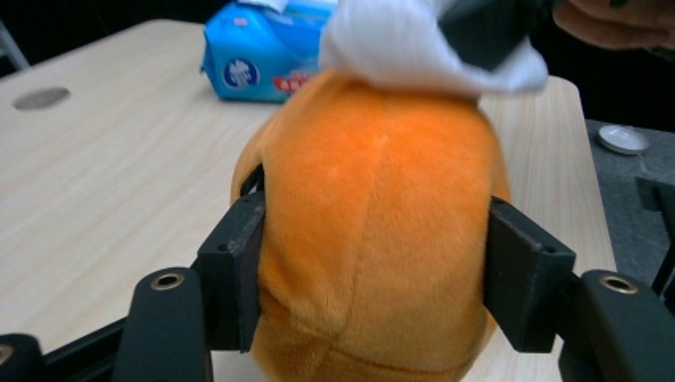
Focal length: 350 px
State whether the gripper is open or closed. The gripper is partly open, with its jaws closed around the orange plush object.
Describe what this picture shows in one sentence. A black two-jawed gripper holds an orange plush object at a pale wooden table while something white is held against its top, with a blue packet behind it.
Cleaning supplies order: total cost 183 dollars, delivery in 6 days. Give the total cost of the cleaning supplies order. The total cost is 183 dollars.
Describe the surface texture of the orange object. It has a soft, fuzzy, plush surface with a visible seam.
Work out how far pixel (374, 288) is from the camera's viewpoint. 7.1cm.
